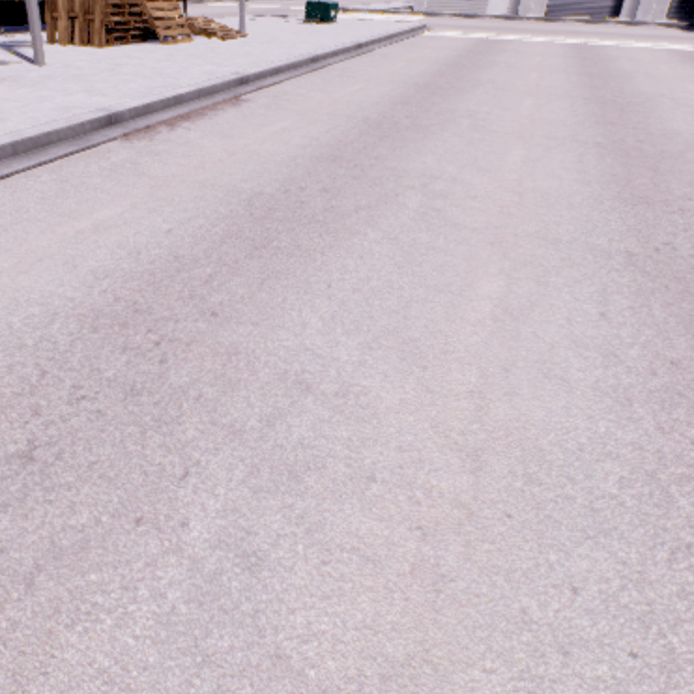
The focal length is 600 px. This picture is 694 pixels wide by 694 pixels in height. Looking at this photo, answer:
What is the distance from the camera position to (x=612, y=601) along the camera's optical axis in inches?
105

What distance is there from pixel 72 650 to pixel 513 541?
1888 millimetres

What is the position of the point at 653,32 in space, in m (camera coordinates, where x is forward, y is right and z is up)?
(37.93, 17.60, 18.61)

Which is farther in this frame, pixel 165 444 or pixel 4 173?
pixel 4 173

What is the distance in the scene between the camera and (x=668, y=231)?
6729mm

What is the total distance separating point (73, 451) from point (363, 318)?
227cm

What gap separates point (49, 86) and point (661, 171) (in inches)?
402

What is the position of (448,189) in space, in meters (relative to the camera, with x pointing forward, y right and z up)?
(7.40, 1.15, 1.90)

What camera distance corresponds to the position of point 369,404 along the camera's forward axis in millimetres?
3570

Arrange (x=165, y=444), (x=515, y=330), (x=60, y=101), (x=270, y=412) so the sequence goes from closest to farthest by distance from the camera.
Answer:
1. (x=165, y=444)
2. (x=270, y=412)
3. (x=515, y=330)
4. (x=60, y=101)

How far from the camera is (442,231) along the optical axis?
6166mm

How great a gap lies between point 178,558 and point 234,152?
6834mm

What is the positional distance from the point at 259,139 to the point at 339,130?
5.17 ft

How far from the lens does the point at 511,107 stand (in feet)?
41.7

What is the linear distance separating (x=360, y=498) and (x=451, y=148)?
7469mm

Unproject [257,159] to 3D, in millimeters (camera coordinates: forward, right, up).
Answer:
(7941, -1249, 2558)

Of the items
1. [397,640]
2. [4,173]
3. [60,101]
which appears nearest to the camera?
[397,640]

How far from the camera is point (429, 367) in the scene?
399 centimetres

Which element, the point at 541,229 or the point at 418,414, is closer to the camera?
the point at 418,414

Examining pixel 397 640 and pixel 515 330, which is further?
pixel 515 330

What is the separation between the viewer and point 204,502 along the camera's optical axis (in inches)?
109

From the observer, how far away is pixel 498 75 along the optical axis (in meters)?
17.1

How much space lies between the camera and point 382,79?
50.3 feet
